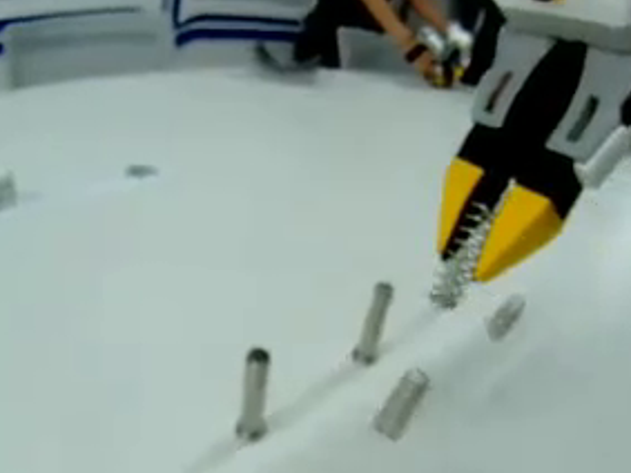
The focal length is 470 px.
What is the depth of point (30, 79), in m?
0.819
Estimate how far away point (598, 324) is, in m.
0.395
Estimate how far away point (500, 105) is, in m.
0.206
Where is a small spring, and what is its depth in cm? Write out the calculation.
Pixel: (458, 271)
Edges: (440, 307), (488, 207)
Span in the image = sqrt((488 - 440)^2 + (307 - 207)^2) = 111 px
Physical span: about 5.3 cm
Distance from the camera = focal length * physical span / span in the image = 470 * 5.3 / 111 = 22.4 cm
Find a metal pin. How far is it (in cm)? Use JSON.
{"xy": [393, 416], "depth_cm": 26.4}
